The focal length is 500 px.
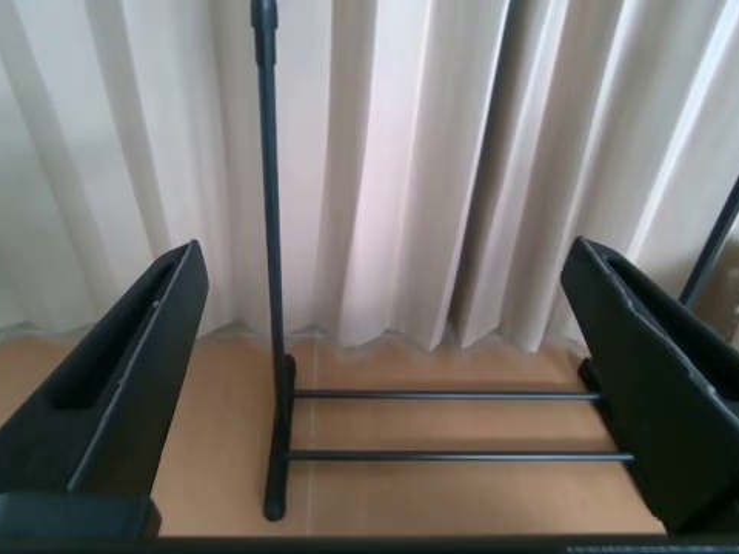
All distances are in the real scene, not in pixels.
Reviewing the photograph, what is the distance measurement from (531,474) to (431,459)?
0.208m

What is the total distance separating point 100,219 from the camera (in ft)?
3.522

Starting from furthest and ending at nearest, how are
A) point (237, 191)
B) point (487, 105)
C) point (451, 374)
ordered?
1. point (451, 374)
2. point (237, 191)
3. point (487, 105)

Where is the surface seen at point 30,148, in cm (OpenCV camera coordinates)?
(-68.0, -25.8, 97.2)

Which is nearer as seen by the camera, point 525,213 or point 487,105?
point 487,105

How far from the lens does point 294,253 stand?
1158 mm

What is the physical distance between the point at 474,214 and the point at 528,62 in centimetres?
32.0

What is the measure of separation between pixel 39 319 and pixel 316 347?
0.708m

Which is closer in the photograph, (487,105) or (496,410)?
(487,105)

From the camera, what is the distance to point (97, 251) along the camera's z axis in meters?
1.126

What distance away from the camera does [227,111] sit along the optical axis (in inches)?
38.91

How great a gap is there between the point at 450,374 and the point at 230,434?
543 mm

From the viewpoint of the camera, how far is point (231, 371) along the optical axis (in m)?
1.219

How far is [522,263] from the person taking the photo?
3.959 feet

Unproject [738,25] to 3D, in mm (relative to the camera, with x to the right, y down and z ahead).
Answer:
(694, -475, 965)

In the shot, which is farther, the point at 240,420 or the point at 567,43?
the point at 240,420

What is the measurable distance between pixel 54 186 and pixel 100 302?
319 millimetres

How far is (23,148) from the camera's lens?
97.0 centimetres

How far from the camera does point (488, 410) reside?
45.96 inches

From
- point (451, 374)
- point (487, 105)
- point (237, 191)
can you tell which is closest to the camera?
point (487, 105)

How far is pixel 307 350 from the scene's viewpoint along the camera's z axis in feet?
4.237

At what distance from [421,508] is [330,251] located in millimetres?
571

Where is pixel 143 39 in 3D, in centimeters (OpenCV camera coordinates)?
(-39.5, -41.6, 85.8)
